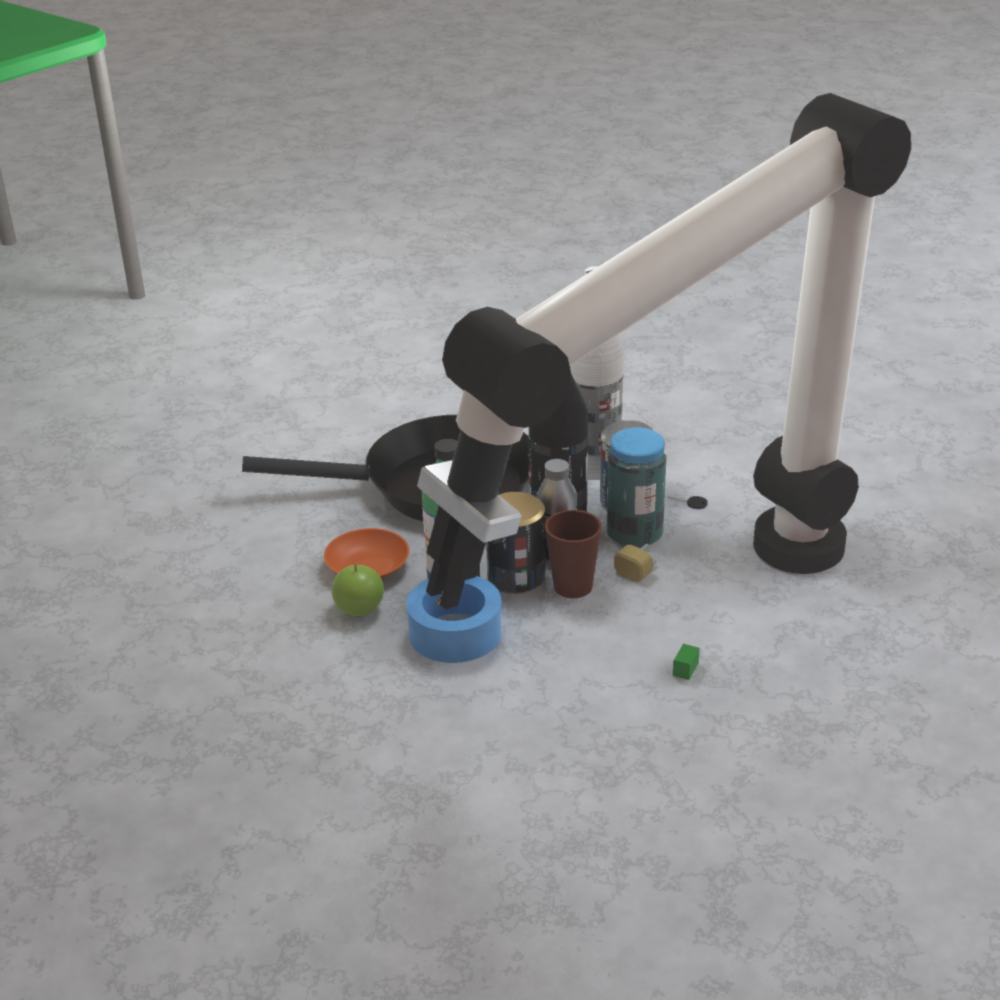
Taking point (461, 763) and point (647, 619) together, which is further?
point (647, 619)

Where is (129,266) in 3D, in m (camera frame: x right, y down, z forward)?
(-0.636, -0.401, 2.583)

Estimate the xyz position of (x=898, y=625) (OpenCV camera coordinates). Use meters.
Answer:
(0.482, 0.152, 1.818)

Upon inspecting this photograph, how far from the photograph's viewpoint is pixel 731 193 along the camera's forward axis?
1.573 m

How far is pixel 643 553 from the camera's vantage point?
1.896m

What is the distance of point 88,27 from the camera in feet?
7.860

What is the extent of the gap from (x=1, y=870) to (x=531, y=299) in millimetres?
1397

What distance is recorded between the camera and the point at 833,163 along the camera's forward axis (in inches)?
63.36

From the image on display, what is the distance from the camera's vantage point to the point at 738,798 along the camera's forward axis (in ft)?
5.194

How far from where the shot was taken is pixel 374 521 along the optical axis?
2.030 m

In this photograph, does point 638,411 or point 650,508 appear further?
point 638,411

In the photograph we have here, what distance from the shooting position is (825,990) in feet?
4.520

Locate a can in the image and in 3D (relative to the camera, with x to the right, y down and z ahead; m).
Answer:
(520,550), at (0.025, 0.062, 1.847)

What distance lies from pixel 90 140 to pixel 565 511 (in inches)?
74.65

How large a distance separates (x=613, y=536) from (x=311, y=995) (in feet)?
2.556

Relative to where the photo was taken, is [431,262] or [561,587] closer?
[561,587]

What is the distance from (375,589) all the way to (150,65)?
234.1 cm

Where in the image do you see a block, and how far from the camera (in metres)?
(686, 661), 1.733 metres

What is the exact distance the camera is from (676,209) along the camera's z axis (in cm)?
289.2
